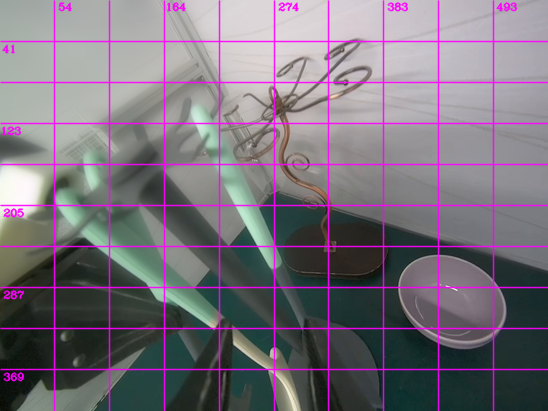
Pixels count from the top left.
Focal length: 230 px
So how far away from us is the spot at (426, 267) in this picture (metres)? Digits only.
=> 0.371
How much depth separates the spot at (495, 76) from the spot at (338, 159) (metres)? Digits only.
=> 0.229
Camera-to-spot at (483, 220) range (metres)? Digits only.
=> 0.389
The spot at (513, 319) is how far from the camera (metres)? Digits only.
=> 0.337
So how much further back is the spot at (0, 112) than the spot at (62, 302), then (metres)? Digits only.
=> 0.214
